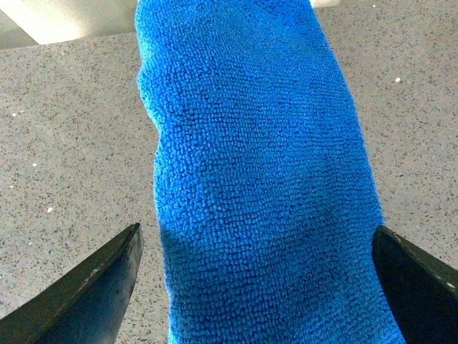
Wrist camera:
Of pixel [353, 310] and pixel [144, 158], pixel [353, 310] is higher.
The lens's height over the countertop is 252 mm.
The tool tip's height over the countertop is 148 mm.
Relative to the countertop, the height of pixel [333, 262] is 135 mm.
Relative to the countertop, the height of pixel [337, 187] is 128 mm.
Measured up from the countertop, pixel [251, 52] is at 144 mm.
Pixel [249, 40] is 141 mm above the countertop.
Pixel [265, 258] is 152 mm above the countertop.
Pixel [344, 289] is 134 mm above the countertop.
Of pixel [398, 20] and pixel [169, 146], pixel [398, 20] is lower.
